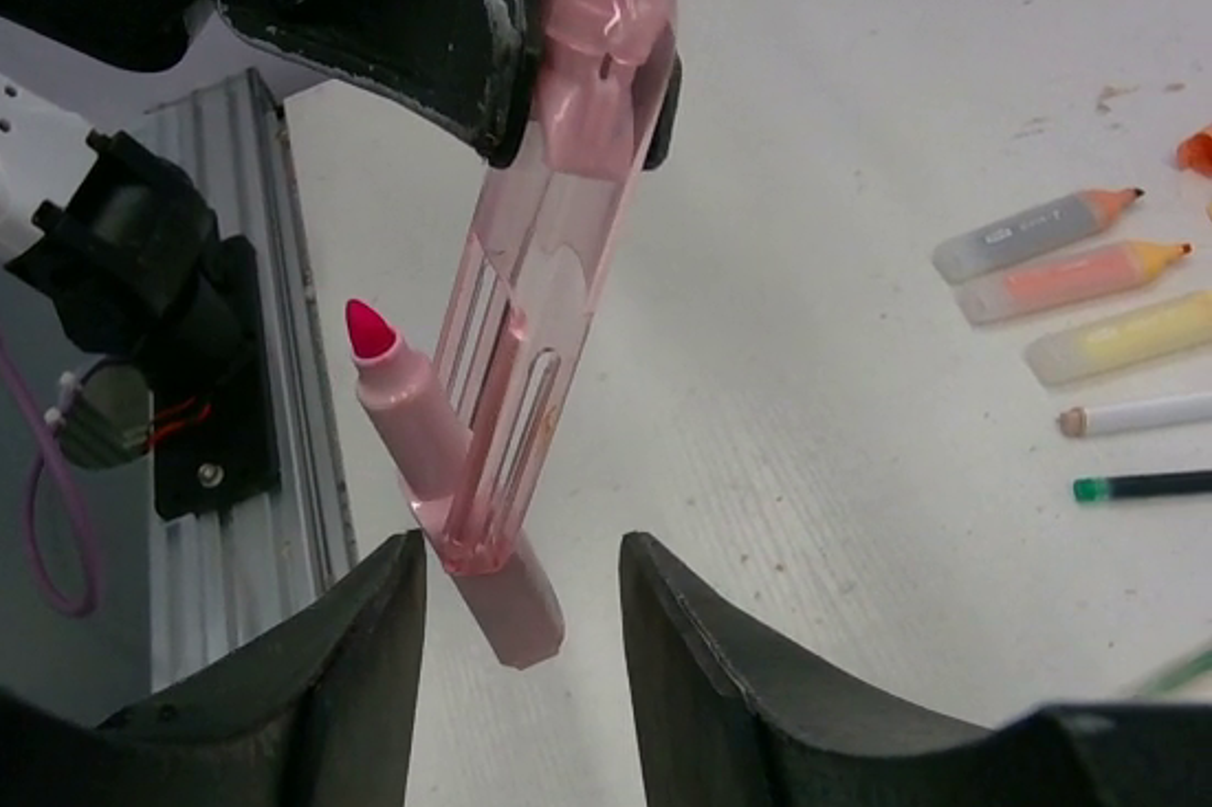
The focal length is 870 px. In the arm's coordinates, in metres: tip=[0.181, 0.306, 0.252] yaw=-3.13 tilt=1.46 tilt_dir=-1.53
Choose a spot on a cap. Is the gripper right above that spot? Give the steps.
Cap: pixel (555, 242)
Going straight down, the gripper lands at: (519, 513)
Gap right in the picture ≈ 0.018 m
Gap up in the picture ≈ 0.008 m
Picture right, in the arm's axes = (cos(yaw), sin(yaw)) = (cos(-3.13), sin(-3.13)) = (-1.000, -0.012)
Picture up, in the arm's axes = (-sin(yaw), cos(yaw)) = (0.012, -1.000)
Move = gap right × picture right + gap up × picture up = 0.018 × (-1.000, -0.012) + 0.008 × (0.012, -1.000) = (-0.018, -0.008) m
Target = tip + move = (0.181, 0.306) + (-0.018, -0.008) = (0.163, 0.298) m
Length of the move = √((-0.018)² + (-0.008)²) = 0.01970 m
Lined up (within 0.02 m)? 0.01970 < 0.02, so yes
